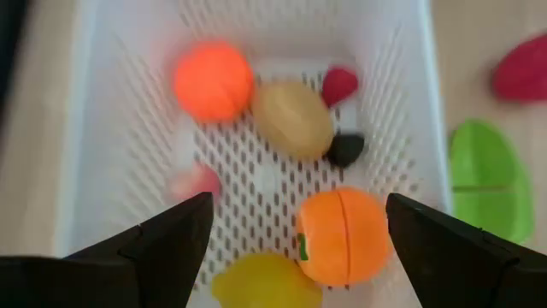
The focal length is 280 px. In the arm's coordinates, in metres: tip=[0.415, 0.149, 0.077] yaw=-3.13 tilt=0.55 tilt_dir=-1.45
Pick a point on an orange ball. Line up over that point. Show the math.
Orange ball: pixel (214, 81)
Spot straight below the gripper: (300, 206)
Gap right in the image ≈ -0.048 m
Gap up in the image ≈ 0.071 m
Image right, in the arm's axes = (cos(yaw), sin(yaw)) = (cos(-3.13), sin(-3.13)) = (-1.000, -0.012)
Image up, in the arm's axes = (-sin(yaw), cos(yaw)) = (0.012, -1.000)
Move = gap right × image right + gap up × image up = -0.048 × (-1.000, -0.012) + 0.071 × (0.012, -1.000) = (0.049, -0.070) m
New position = tip + move = (0.415, 0.149) + (0.049, -0.070) = (0.464, 0.079) m
Length of the move = √(0.049² + (-0.070)²) = 0.085 m
Lined up already (within 0.02 m)? 0.085 ≥ 0.02, so no
